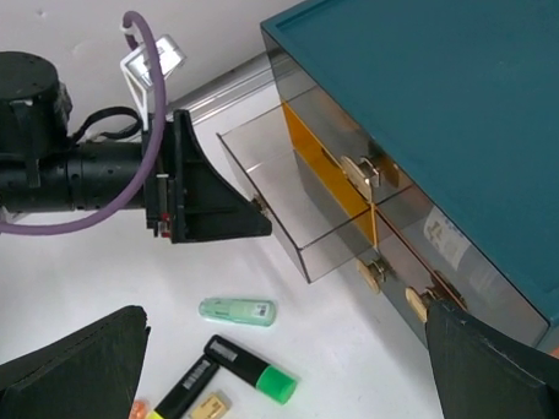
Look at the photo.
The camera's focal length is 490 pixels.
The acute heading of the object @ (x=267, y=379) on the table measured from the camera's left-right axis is 35°.
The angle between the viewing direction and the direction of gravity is 39°.
